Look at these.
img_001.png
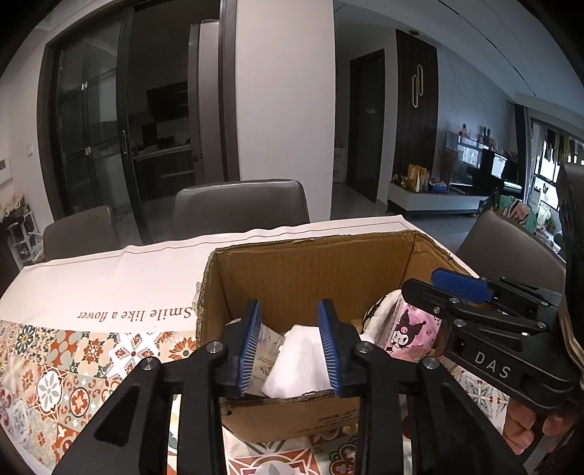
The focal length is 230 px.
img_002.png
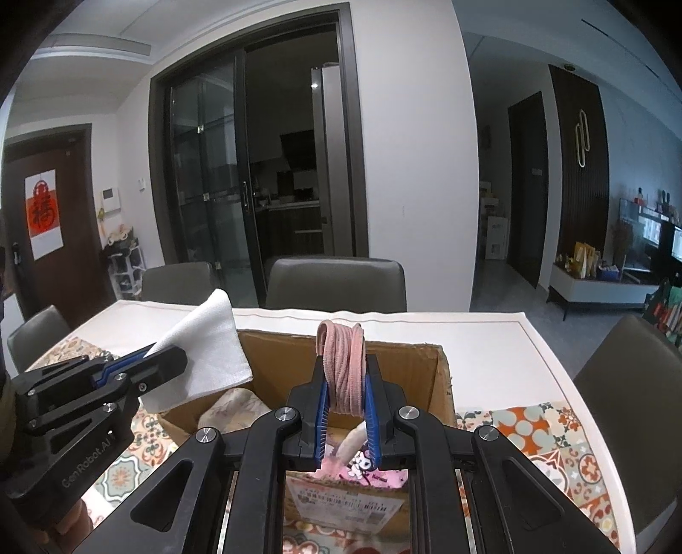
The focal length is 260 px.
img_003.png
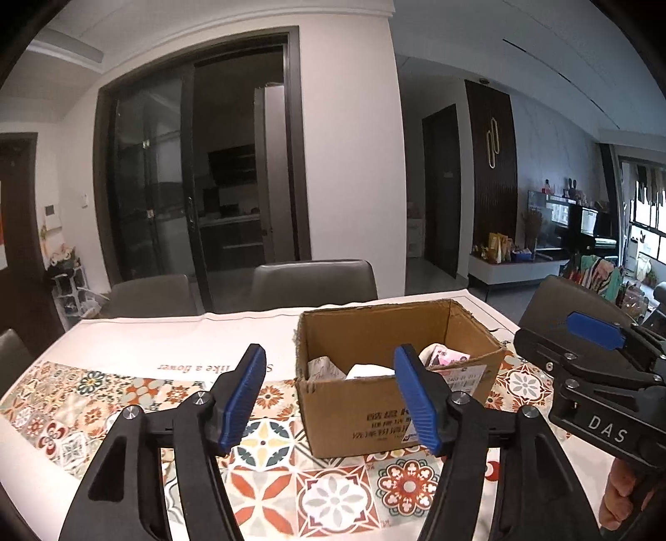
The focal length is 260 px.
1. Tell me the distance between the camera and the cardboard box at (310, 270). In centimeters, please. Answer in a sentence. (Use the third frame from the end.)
The distance from the camera to the cardboard box at (310, 270) is 23.1 cm.
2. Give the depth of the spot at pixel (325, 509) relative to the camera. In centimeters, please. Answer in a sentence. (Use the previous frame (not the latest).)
As far as I can tell, the spot at pixel (325, 509) is 14.9 cm from the camera.
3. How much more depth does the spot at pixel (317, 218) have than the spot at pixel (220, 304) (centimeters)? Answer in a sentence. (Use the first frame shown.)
Relative to the spot at pixel (220, 304), the spot at pixel (317, 218) is further back by 132.6 cm.
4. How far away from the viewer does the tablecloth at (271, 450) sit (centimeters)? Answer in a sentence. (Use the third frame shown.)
The camera sees the tablecloth at (271, 450) at a depth of 29.2 cm.
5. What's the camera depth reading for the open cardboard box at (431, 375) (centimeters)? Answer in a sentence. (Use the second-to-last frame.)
The photo places the open cardboard box at (431, 375) at a depth of 24.3 cm.
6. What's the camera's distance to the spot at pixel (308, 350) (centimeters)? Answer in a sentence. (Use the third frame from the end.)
The spot at pixel (308, 350) appears at a camera distance of 16.4 cm.
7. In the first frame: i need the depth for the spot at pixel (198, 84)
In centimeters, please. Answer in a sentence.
Along the camera's viewing axis, the spot at pixel (198, 84) is 107.0 cm out.
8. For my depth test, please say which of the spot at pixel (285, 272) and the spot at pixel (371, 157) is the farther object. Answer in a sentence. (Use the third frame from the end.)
Of the pair the spot at pixel (285, 272) and the spot at pixel (371, 157), the one farther out is the spot at pixel (371, 157).
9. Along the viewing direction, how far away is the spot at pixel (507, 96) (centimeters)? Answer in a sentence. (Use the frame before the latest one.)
The camera's distance to the spot at pixel (507, 96) comes out to 201.0 cm.
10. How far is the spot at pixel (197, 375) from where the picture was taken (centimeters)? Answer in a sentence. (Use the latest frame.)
The photo places the spot at pixel (197, 375) at a depth of 44.0 cm.
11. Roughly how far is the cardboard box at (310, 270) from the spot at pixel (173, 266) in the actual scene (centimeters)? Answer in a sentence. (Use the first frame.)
The cardboard box at (310, 270) and the spot at pixel (173, 266) sit about 33.6 cm from each other.
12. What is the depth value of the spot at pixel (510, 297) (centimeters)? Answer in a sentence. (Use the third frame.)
The photo places the spot at pixel (510, 297) at a depth of 215.8 cm.
